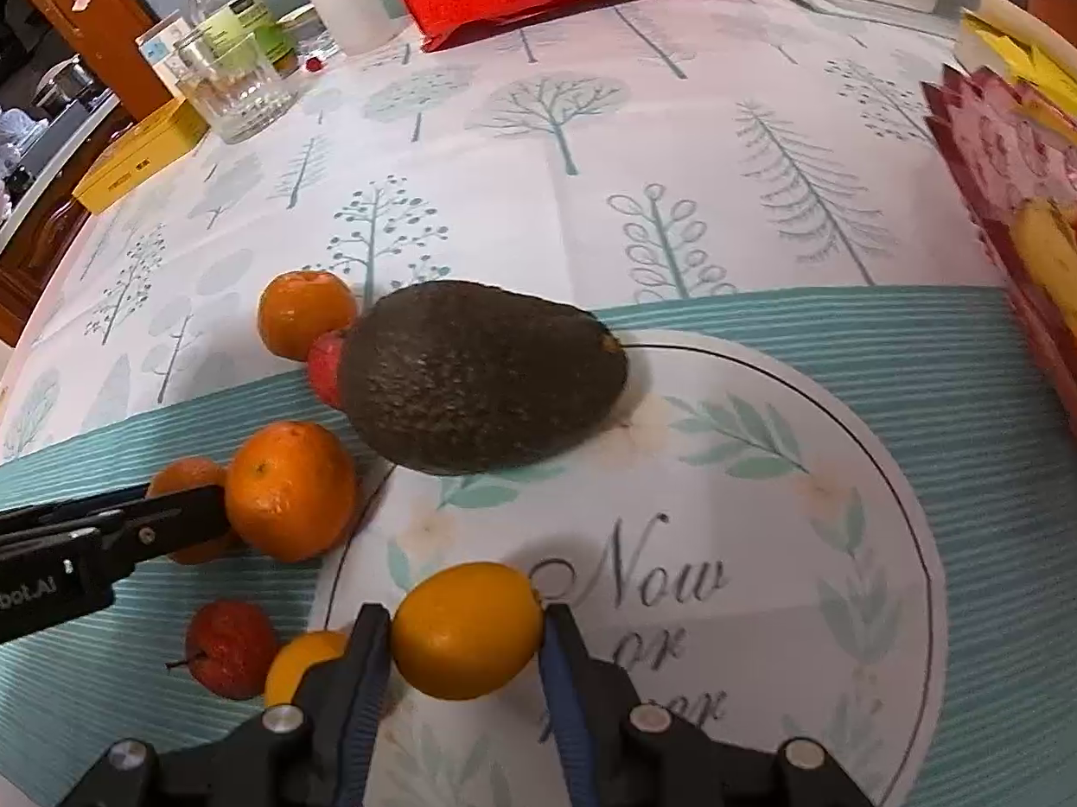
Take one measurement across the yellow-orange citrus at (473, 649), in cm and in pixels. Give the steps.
True size: about 2.9 cm
Edge pixels: (448, 568), (487, 695)
Apparent size = sqrt((487 - 448)^2 + (695 - 568)^2) = 133 px
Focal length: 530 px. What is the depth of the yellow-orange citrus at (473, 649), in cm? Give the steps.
Distance = focal length * true size / apparent size = 530 * 2.9 / 133 = 11.6 cm
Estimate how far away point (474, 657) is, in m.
0.105
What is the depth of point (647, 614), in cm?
13.9
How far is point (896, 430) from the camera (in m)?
0.130
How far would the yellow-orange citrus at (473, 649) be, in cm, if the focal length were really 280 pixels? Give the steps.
Distance = focal length * true size / apparent size = 280 * 2.9 / 133 = 6.1 cm
